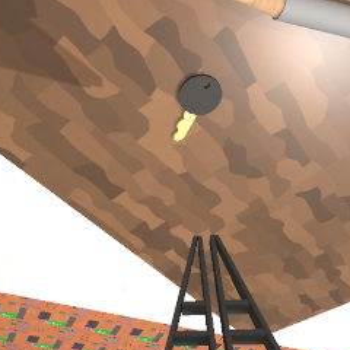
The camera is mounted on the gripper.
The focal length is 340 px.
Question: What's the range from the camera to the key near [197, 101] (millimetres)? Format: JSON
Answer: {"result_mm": 190}

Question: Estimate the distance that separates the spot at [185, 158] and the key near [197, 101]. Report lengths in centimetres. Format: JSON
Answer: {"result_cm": 4.3}

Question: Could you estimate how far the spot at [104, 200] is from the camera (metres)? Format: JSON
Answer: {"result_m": 0.238}

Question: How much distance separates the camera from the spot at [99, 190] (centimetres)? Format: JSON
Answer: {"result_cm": 23.1}

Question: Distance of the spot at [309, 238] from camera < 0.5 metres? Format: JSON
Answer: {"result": true}

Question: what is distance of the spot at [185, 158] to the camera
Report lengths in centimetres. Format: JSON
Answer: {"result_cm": 21.9}

